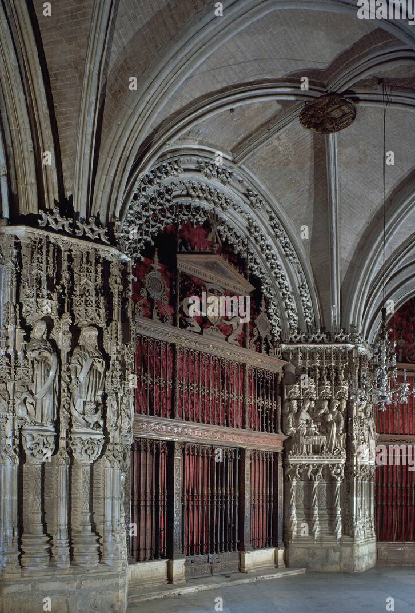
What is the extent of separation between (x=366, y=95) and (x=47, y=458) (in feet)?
22.1

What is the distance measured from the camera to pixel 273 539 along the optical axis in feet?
44.5

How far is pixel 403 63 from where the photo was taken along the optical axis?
964cm

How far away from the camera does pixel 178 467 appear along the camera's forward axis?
11401mm

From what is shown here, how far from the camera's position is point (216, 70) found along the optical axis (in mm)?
10283

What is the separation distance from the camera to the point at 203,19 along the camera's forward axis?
884 centimetres

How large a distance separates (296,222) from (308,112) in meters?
2.88

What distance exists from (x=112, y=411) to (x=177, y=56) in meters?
4.33

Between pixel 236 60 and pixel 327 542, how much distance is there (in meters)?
8.59

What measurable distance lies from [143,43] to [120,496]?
544cm

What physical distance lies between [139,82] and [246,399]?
6.17 m

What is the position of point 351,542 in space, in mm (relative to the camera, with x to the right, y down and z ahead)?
(2666, 4355, 13508)

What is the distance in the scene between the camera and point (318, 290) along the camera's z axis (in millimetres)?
14292

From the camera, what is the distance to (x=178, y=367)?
38.4ft

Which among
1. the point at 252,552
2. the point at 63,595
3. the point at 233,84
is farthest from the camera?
the point at 252,552

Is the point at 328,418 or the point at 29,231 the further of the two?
the point at 328,418

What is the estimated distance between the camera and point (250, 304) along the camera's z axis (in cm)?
1382

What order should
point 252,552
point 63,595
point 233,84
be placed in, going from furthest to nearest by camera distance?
point 252,552, point 233,84, point 63,595

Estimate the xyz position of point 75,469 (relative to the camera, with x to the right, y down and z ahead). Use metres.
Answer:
(-1.53, 1.89, 8.55)

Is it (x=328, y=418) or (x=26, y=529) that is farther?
(x=328, y=418)

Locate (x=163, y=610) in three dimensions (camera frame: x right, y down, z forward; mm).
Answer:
(-550, 3814, 9188)

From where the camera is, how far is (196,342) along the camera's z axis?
39.8 ft

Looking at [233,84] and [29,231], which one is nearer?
[29,231]
